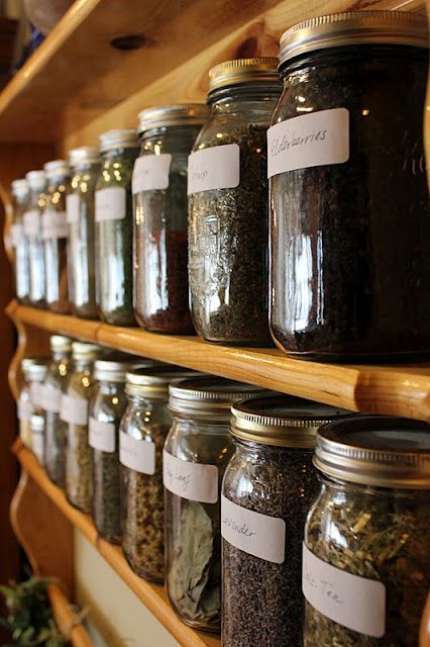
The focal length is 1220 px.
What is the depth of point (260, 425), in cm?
78.5
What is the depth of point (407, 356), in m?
0.677
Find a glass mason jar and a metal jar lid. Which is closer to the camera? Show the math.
Glass mason jar: pixel (232, 204), depth ~ 80.8 cm
Metal jar lid: pixel (354, 31), depth ~ 67.6 cm
Depths: 67.6 < 80.8
Closer to the camera: metal jar lid
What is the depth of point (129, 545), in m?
1.037
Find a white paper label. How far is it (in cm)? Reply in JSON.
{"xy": [344, 595], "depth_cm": 67.2}
